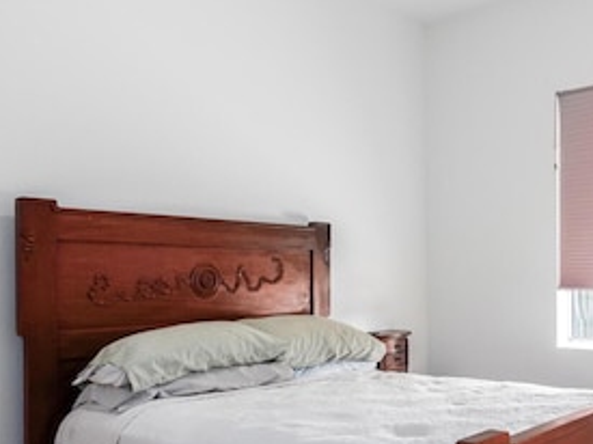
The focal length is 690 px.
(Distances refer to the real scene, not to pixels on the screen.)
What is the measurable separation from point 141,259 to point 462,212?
2.10m

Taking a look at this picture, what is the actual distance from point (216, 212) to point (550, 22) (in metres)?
2.15

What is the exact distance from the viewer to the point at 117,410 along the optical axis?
2436 mm

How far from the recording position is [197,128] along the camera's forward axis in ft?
10.9

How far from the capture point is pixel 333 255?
12.6ft

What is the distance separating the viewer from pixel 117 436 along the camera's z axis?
2269 mm

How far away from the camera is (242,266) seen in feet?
10.8

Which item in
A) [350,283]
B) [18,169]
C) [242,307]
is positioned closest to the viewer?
[18,169]

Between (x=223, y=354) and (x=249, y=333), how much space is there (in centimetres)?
18

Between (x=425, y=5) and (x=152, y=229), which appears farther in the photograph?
(x=425, y=5)

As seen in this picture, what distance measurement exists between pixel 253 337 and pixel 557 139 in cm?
214

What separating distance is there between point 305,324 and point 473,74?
2.07 m

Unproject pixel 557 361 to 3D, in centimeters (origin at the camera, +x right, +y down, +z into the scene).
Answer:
(146, 77, 363)

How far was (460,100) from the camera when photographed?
168 inches

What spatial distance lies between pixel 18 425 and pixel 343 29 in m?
2.63

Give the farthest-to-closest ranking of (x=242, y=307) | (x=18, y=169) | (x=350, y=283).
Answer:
(x=350, y=283), (x=242, y=307), (x=18, y=169)

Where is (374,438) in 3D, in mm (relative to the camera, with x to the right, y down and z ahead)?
(198, 547, 1689)

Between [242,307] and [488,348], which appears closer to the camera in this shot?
[242,307]

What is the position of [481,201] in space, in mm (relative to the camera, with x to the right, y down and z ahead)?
(1135, -121, 4101)

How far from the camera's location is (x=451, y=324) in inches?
165

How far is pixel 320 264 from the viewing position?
11.8 feet

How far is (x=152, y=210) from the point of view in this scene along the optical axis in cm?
311
